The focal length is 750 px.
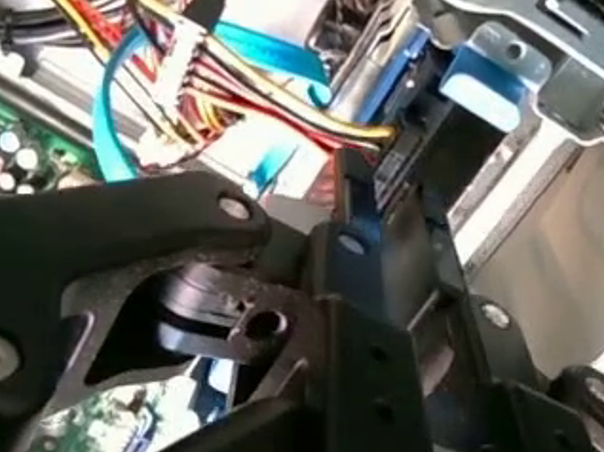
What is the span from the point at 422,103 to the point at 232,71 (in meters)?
0.041

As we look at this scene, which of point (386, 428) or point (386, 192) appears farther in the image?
point (386, 192)

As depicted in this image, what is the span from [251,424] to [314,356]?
14 mm

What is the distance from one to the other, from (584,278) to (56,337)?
0.672 ft

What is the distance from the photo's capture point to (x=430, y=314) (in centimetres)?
12.7

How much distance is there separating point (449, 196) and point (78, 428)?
0.934ft

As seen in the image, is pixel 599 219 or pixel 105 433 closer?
pixel 599 219

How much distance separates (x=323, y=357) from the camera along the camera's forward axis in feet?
0.296

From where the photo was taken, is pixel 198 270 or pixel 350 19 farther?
pixel 350 19

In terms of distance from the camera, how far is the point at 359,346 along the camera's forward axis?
93 millimetres

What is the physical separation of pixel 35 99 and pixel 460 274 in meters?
0.249

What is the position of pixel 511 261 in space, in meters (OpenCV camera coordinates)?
(0.089, 0.015, 0.313)

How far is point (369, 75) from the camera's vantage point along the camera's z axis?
0.169 meters

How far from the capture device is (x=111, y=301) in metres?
0.095

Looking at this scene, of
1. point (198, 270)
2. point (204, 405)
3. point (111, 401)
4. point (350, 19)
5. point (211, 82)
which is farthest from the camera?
point (111, 401)

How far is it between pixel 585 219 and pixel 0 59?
23.9cm

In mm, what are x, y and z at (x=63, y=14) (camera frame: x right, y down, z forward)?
(-75, -67, 243)

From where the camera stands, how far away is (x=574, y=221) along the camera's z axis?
0.887 feet

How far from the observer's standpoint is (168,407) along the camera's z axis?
14.67 inches

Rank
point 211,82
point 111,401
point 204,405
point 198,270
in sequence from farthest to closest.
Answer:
point 111,401 → point 204,405 → point 211,82 → point 198,270

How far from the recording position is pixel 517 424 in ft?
0.302

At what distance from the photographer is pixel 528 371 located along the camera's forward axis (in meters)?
0.114

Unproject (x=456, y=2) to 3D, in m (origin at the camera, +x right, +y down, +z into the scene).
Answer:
(0.028, -0.041, 0.138)
